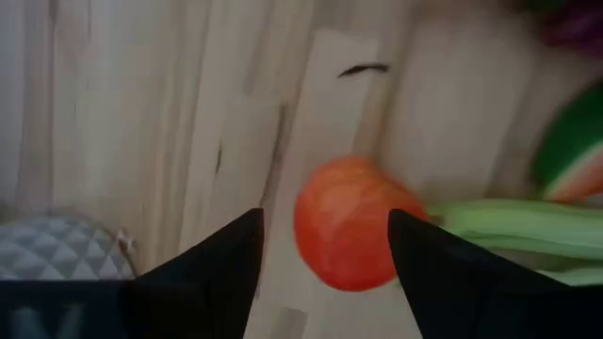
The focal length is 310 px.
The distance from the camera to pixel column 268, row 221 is 22.7 centimetres.
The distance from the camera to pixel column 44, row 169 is 24.0 centimetres.
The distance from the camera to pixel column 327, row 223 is 16.0 centimetres.
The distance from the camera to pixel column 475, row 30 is 18.4 centimetres.
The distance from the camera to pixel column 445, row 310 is 7.3 centimetres.
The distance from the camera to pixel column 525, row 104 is 19.0 centimetres.
